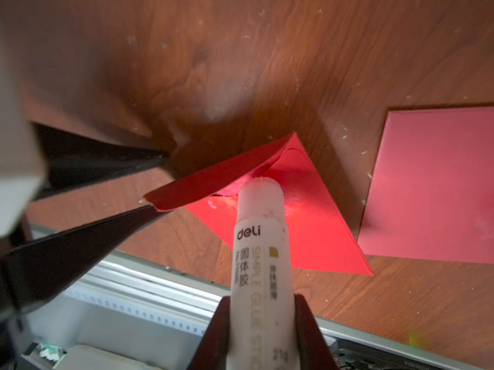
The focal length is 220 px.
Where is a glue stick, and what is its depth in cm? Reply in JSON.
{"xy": [261, 357], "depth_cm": 6.1}
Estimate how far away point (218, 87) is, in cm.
11.7
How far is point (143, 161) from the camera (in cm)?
12.8
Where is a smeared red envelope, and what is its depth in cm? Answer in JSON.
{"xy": [477, 193], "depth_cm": 13.6}
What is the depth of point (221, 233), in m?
0.179
